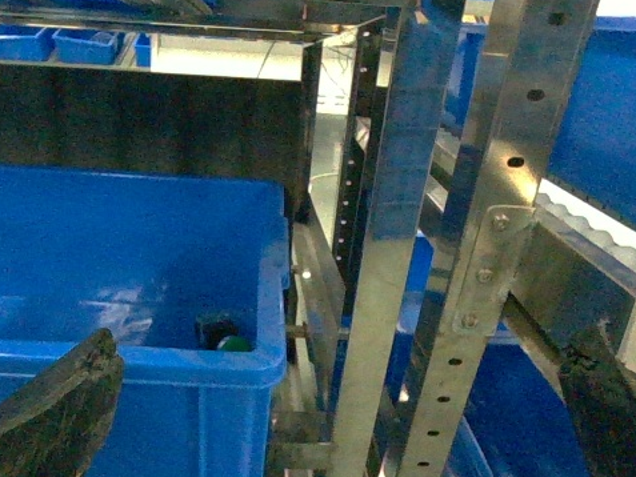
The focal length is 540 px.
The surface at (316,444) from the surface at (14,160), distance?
45 centimeters
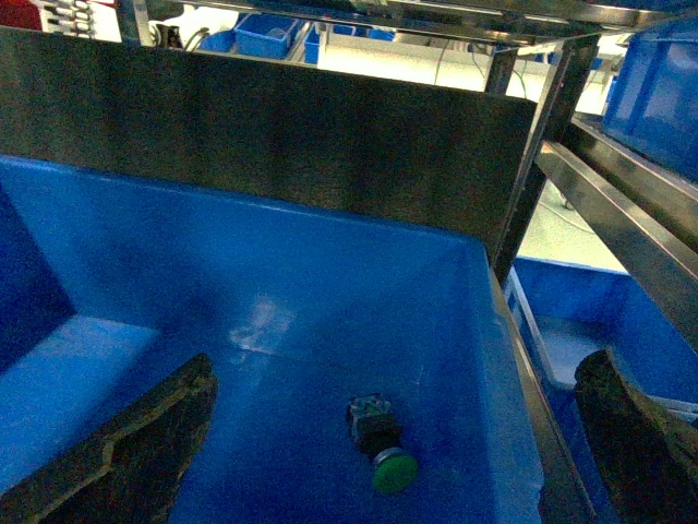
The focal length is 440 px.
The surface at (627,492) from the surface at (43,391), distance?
45 centimeters
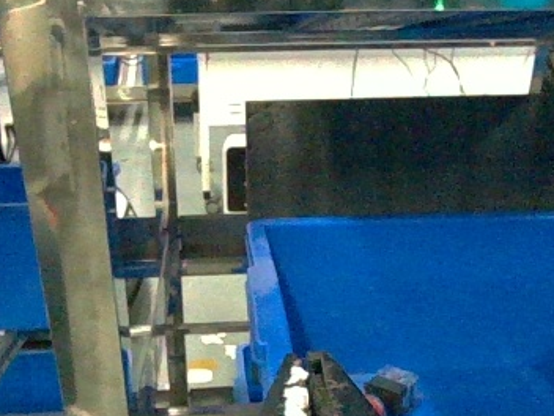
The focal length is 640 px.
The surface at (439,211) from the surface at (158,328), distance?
47 centimeters
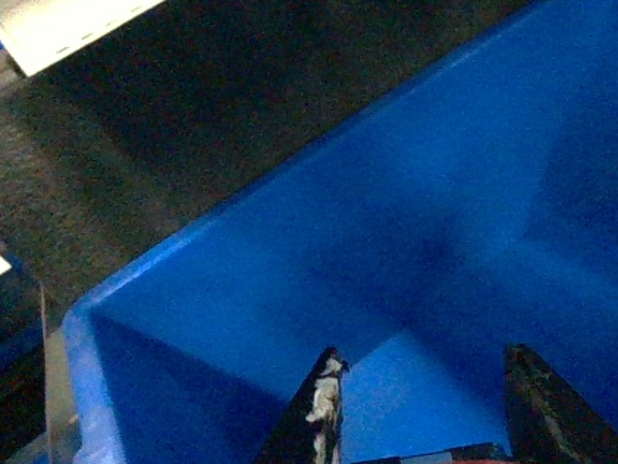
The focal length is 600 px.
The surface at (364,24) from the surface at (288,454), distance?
32 centimeters
